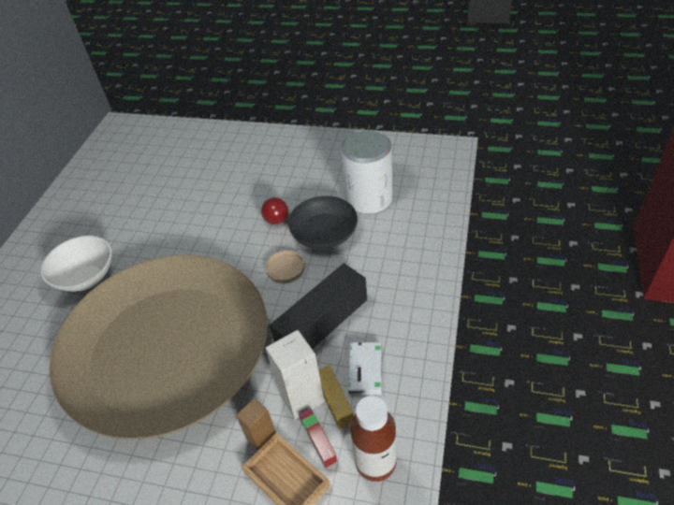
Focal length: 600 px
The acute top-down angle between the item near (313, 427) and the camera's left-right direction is 62°.
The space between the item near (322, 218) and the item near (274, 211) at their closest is 1 centimetre.
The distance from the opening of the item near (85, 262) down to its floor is 4 centimetres.
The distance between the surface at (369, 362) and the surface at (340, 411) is 8 centimetres.
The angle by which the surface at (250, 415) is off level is 0°.
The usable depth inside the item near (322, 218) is 2 centimetres.
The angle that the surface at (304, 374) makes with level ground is 90°.
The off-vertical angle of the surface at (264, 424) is 0°.
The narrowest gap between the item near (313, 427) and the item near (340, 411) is 2 centimetres.
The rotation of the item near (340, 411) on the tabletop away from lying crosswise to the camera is 67°.
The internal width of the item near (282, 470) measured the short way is 4 centimetres.
